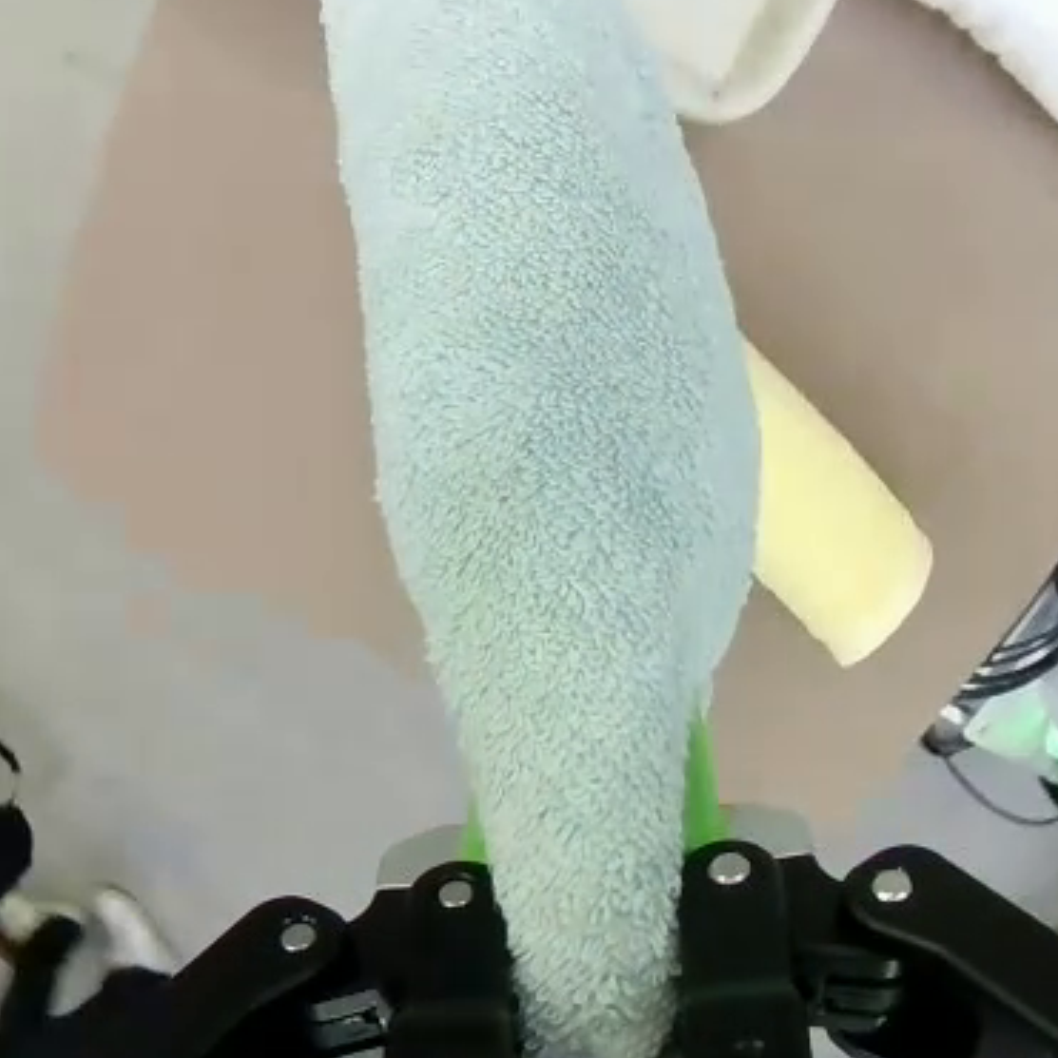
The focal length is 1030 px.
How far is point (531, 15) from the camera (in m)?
0.16
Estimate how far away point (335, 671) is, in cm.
174.4
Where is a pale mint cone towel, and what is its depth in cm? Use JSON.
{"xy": [551, 486], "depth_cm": 12.7}
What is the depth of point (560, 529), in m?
0.12
